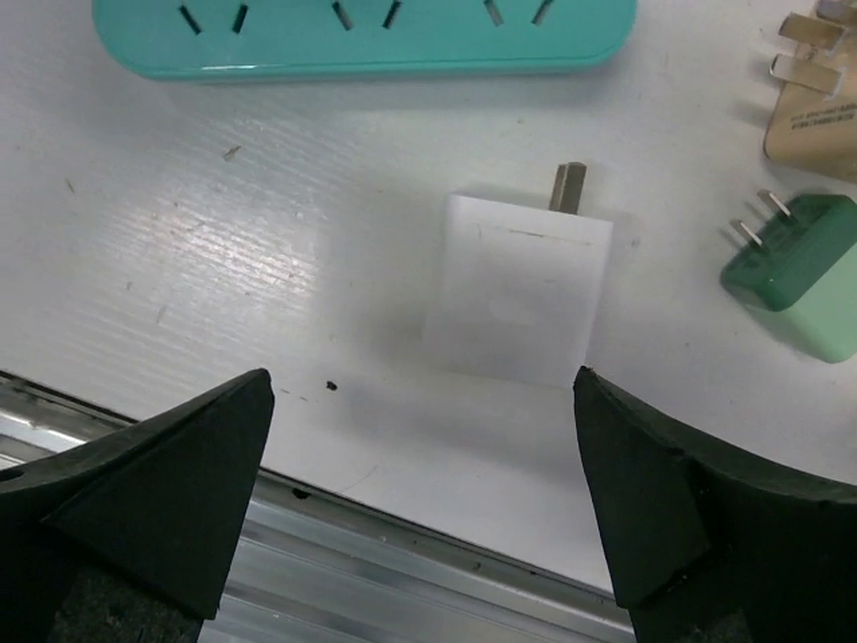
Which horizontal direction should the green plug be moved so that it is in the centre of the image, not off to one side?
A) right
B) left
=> B) left
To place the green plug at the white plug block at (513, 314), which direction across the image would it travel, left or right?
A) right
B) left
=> B) left
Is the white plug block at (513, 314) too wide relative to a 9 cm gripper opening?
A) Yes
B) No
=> B) No
